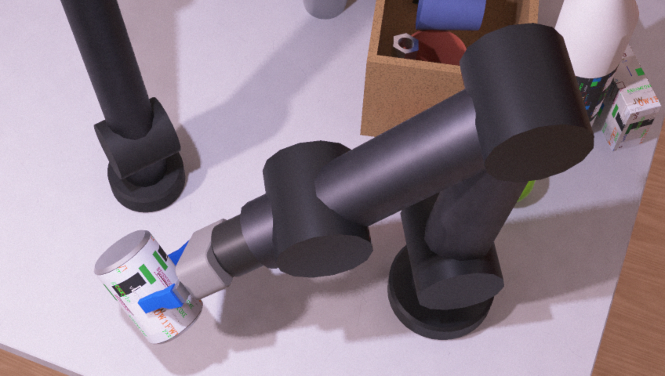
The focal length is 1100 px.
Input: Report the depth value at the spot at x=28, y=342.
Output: ~1.31m
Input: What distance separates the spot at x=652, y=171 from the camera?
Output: ~2.53m
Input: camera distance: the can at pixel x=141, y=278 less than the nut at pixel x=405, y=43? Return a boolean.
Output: true
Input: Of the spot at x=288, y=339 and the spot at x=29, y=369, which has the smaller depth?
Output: the spot at x=288, y=339
